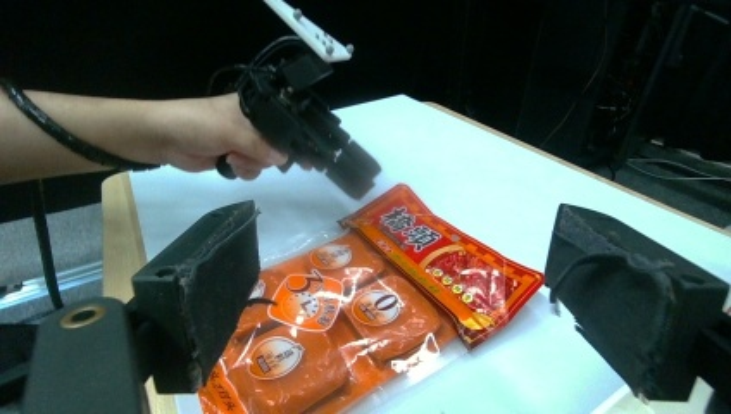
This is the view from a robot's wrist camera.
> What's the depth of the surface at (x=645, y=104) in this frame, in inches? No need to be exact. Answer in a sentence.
Seen from the camera, the surface at (x=645, y=104) lies at a depth of 54 in.
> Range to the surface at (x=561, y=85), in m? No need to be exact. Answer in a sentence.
The camera sees the surface at (x=561, y=85) at a depth of 1.42 m.
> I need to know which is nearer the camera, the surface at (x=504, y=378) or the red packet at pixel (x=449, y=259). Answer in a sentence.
For the surface at (x=504, y=378) versus the red packet at pixel (x=449, y=259), closer to the camera is the surface at (x=504, y=378).
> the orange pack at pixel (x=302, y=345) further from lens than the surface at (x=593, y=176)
Nope
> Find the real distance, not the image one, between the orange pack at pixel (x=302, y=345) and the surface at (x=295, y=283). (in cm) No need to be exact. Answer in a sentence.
The distance of the orange pack at pixel (x=302, y=345) from the surface at (x=295, y=283) is about 6 cm.
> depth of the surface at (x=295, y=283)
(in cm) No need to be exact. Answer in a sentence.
From the viewpoint of this photo, the surface at (x=295, y=283) is 32 cm away.
